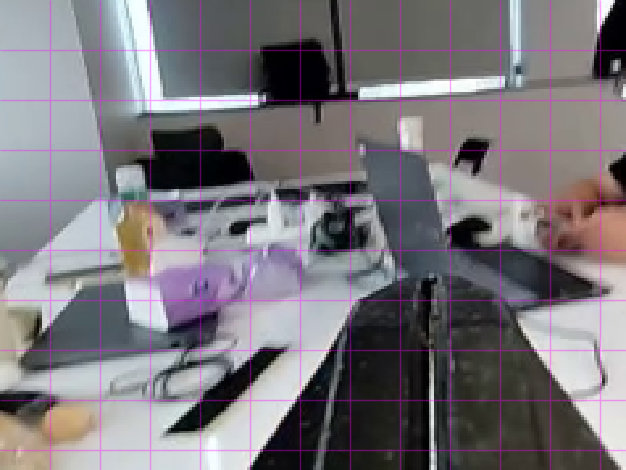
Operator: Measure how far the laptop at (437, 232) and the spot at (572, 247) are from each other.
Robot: ~14.3 inches
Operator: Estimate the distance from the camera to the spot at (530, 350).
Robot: The camera is 2.9 inches from the spot at (530, 350).
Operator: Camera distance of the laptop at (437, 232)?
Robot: It's 30.2 inches away.
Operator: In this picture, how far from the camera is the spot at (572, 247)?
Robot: It's about 39.5 inches away.
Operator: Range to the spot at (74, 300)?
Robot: Roughly 40.7 inches from the viewpoint.
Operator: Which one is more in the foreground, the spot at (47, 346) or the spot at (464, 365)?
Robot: The spot at (464, 365) is closer.
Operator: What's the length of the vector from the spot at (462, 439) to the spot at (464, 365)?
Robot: Best guess: 0.4 inches.
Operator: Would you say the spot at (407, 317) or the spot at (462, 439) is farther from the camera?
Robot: The spot at (407, 317), I'd say.
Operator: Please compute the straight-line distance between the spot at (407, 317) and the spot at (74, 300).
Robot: Estimated: 40.4 inches.
